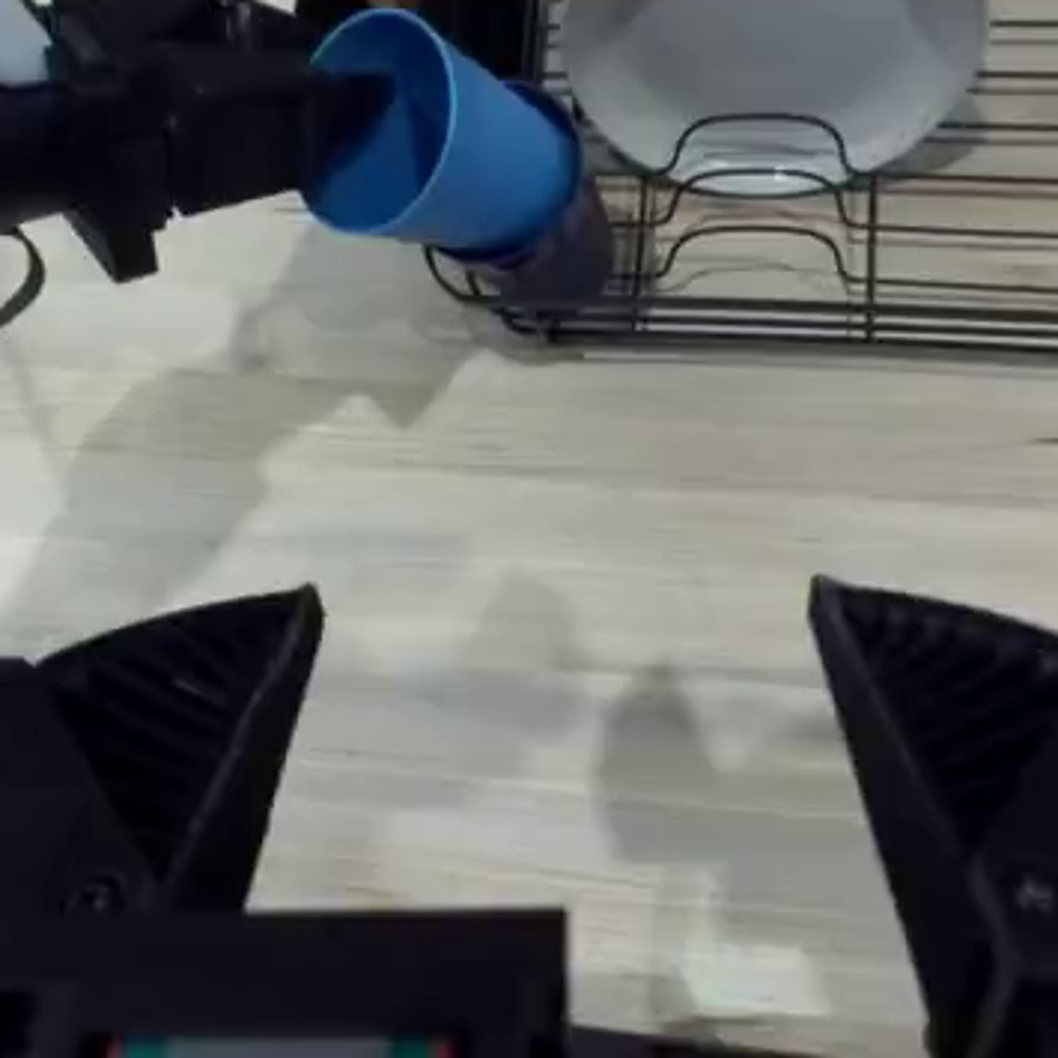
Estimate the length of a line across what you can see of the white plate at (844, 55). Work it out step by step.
Physical size ≈ 17.1 cm
Edges: (573, 90), (967, 90)
Apparent size = 967 - 573 = 394 px
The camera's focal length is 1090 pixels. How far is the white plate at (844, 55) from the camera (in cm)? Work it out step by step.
Depth = focal length · physical size / apparent size = 1090 · 17.1 / 394 = 47.3 cm
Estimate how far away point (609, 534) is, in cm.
52.2
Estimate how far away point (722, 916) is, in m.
0.485
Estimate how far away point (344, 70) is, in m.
0.385
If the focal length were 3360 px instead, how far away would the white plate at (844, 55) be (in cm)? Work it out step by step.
Depth = focal length · physical size / apparent size = 3360 · 17.1 / 394 = 145.8 cm
